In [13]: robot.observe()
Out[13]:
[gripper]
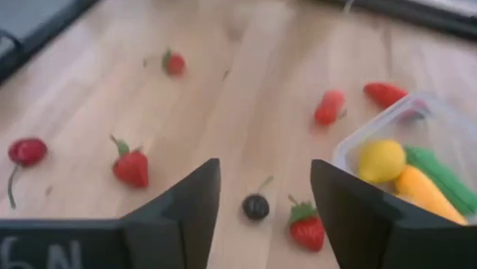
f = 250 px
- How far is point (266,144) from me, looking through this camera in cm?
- 28.4 cm.
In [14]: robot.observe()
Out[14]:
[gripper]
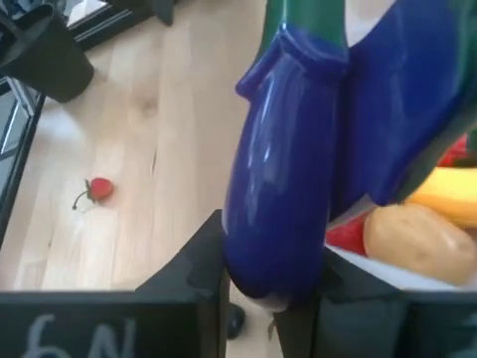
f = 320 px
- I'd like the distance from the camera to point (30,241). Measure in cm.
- 36.5 cm.
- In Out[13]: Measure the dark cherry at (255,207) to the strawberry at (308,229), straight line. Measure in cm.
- 5.0 cm.
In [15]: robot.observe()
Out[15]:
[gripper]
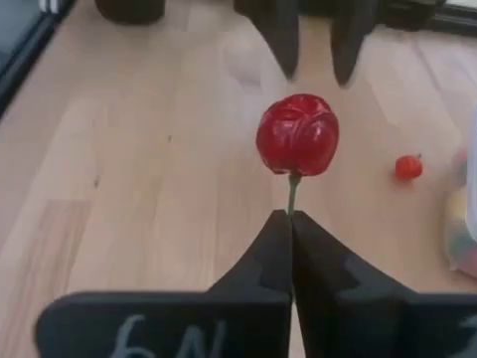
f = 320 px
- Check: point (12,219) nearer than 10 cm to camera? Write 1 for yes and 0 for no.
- 0
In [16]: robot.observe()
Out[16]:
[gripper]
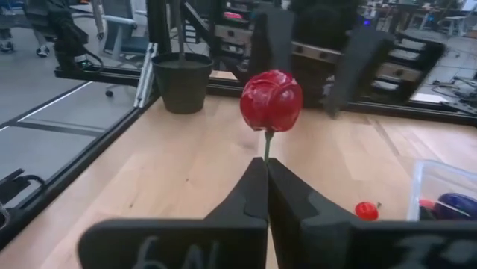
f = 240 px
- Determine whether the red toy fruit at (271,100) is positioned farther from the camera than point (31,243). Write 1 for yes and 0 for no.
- 0
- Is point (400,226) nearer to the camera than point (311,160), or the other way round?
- Point (400,226).
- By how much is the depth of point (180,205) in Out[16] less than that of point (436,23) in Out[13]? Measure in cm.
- 19.6 cm.
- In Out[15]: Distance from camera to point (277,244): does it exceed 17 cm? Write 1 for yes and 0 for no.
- 0
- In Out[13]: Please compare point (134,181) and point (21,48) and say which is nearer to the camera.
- Point (134,181).
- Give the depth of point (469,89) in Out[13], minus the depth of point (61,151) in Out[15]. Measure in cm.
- 12.8 cm.
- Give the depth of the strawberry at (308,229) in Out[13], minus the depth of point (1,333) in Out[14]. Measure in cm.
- 18.2 cm.
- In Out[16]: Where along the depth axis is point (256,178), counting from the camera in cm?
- 8.1 cm.
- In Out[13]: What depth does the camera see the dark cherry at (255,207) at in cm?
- 22.3 cm.
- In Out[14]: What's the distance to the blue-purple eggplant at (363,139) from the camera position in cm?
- 6.3 cm.
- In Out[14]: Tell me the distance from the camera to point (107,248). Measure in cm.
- 31.5 cm.
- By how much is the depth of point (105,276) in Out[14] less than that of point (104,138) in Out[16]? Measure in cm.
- 10.2 cm.
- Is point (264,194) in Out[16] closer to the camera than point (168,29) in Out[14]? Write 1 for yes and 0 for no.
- 1
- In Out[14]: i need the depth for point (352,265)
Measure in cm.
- 6.9 cm.
